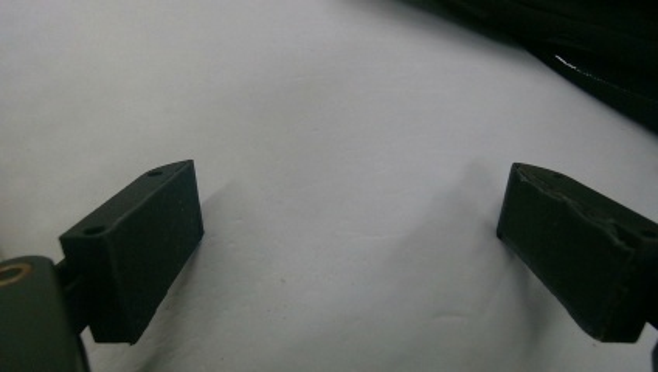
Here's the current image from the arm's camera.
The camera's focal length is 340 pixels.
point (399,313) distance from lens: 91 mm.
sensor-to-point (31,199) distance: 103 mm.
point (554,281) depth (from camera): 72 mm.
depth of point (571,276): 66 mm.
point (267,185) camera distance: 106 mm.
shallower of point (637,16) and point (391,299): Point (391,299).
